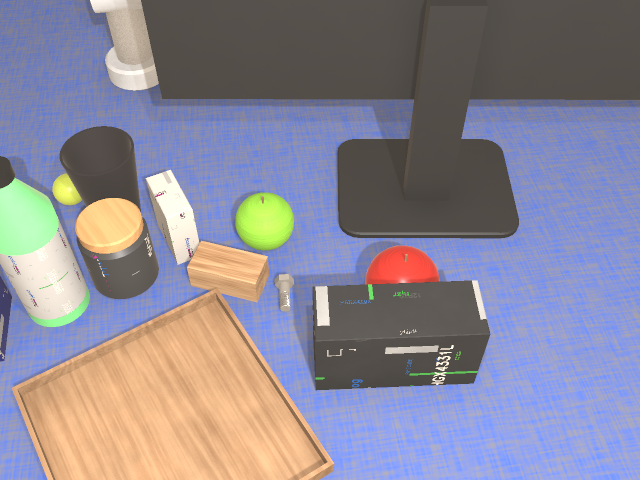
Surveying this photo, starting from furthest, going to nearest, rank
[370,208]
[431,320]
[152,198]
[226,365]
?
[370,208], [152,198], [226,365], [431,320]

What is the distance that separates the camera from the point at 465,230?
2.786 ft

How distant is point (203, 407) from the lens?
2.325ft

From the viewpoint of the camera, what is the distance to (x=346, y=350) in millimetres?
666

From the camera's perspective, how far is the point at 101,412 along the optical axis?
705 millimetres

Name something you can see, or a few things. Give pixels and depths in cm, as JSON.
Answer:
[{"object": "tray", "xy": [171, 407], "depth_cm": 70.9}, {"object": "cup", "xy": [100, 158], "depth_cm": 85.3}]

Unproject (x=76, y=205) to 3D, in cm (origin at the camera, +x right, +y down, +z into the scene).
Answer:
(-30.6, -4.3, 89.0)

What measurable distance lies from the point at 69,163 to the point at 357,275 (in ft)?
1.167

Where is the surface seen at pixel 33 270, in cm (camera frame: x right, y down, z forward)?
(-28.2, 3.0, 69.8)

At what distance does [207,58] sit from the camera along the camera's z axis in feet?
2.468

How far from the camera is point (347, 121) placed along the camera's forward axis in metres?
0.992

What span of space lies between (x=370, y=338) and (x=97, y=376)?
0.291 m

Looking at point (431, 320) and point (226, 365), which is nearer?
point (431, 320)

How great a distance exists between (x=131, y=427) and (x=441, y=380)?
1.024ft

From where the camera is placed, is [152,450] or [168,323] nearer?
[152,450]

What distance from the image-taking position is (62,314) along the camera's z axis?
0.762 m

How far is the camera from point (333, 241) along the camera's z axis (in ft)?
2.793

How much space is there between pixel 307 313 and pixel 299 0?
329 mm
